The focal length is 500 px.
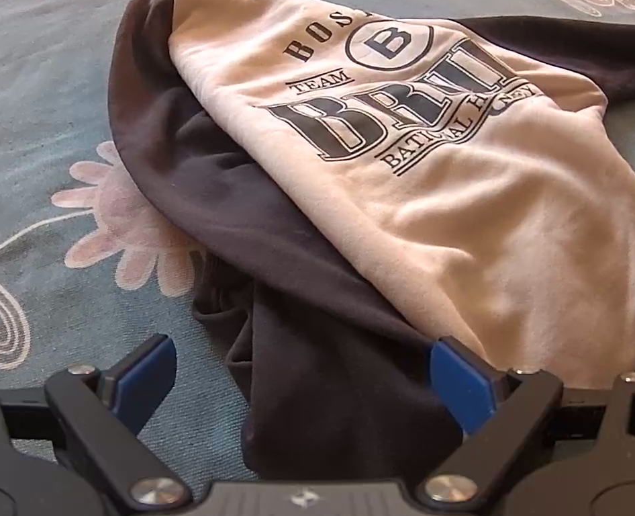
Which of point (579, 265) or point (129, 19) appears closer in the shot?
point (579, 265)

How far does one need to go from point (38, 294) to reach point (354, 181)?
170 millimetres

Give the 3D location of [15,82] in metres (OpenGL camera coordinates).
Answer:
(-0.244, 0.138, -0.332)

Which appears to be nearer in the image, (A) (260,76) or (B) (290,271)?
(B) (290,271)

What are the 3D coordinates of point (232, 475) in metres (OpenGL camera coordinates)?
(-0.034, -0.090, -0.190)

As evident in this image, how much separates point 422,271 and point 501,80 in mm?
152

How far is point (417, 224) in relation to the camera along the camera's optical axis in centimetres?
20.8

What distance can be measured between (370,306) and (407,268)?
19 mm

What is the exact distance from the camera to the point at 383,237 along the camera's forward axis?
18.8 centimetres

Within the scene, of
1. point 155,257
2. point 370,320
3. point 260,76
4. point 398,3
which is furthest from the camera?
point 398,3

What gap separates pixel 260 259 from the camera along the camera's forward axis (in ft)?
0.634

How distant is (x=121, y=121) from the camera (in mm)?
286

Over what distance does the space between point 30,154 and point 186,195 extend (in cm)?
13.7

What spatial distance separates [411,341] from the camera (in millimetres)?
165

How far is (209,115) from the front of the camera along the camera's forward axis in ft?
0.947

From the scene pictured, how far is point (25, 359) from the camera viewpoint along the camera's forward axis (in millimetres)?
209

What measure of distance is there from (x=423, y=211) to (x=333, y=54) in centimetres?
16.0

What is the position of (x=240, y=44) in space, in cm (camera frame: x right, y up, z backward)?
(-5.3, 14.8, -32.3)

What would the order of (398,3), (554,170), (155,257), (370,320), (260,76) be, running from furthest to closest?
1. (398,3)
2. (260,76)
3. (155,257)
4. (554,170)
5. (370,320)

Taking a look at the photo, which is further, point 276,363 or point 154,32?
point 154,32

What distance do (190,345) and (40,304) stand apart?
0.276 ft

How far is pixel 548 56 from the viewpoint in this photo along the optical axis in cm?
35.3

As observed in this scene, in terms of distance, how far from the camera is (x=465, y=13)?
40.5 centimetres
